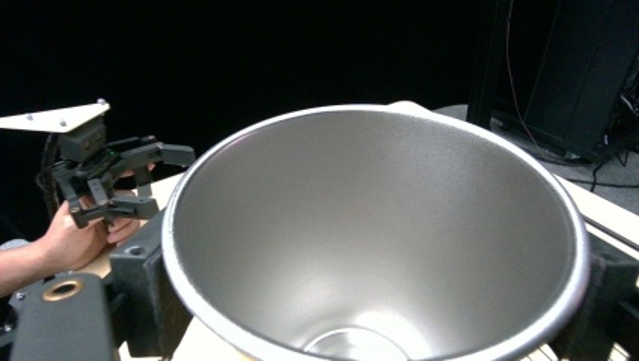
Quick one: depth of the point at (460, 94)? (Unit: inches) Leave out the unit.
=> 60
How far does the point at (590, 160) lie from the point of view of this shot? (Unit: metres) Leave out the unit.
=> 1.33
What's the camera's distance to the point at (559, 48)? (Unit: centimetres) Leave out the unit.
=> 129
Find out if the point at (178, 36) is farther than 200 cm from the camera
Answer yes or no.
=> no
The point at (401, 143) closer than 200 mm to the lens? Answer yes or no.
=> yes
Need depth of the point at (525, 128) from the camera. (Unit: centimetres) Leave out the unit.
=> 151
